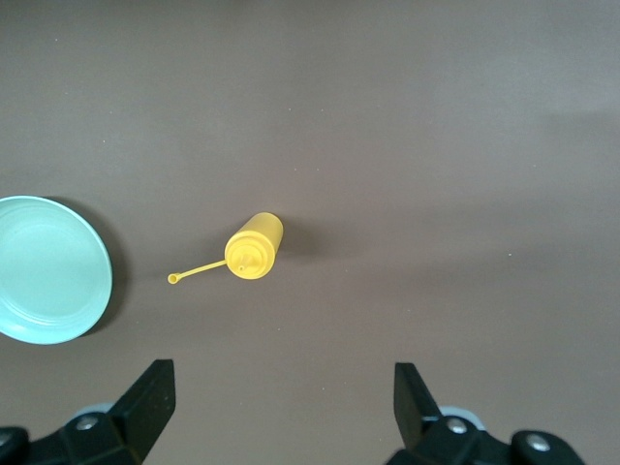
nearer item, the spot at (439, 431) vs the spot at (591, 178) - The spot at (439, 431)
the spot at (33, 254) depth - 49 centimetres
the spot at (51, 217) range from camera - 48 centimetres
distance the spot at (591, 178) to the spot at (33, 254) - 73 centimetres
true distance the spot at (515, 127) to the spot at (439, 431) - 46 centimetres
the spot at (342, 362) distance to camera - 53 centimetres
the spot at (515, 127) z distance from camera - 46 centimetres
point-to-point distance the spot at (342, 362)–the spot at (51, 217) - 43 centimetres
